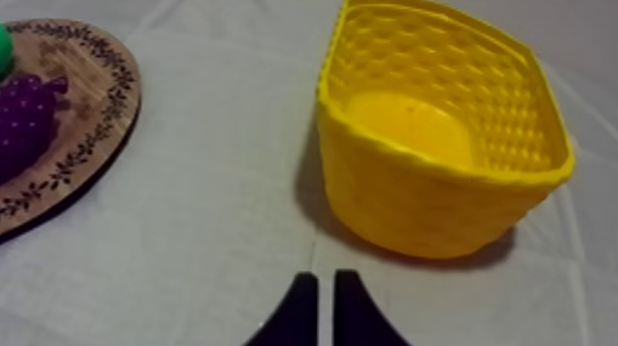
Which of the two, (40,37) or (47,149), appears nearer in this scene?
(47,149)

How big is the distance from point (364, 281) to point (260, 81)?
0.227 m

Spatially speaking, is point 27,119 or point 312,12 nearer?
point 27,119

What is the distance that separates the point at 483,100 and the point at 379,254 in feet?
0.644

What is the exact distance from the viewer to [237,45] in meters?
0.487

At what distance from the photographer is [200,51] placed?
0.469 meters

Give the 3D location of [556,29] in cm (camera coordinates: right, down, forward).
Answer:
(34.5, -20.5, 57.7)

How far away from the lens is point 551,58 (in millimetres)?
607

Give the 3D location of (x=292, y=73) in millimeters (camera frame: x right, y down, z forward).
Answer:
(-17, -99, 466)

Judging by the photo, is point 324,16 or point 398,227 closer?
point 398,227

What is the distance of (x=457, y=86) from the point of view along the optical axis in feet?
1.440

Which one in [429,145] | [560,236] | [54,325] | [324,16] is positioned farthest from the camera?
[324,16]

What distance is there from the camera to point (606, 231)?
0.387 metres

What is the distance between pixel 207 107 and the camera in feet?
1.336

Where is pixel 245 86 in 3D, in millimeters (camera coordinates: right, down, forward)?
(-60, -81, 439)

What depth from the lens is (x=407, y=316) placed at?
29.7cm

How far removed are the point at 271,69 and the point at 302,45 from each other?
0.066 m

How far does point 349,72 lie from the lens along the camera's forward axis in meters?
0.422

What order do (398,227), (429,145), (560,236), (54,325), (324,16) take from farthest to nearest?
1. (324,16)
2. (429,145)
3. (560,236)
4. (398,227)
5. (54,325)

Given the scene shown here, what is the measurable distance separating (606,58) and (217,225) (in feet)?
1.969

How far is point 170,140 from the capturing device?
14.66 inches

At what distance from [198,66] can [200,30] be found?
0.228ft

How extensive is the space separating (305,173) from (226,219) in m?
0.078
